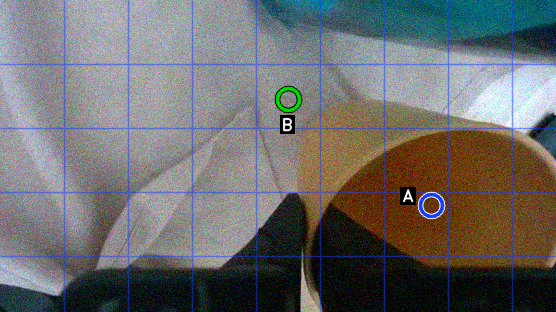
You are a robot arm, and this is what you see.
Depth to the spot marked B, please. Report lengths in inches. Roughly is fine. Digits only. 7
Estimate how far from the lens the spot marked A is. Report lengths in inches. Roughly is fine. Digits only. 5
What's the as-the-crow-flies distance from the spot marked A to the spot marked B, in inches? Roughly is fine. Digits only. 4
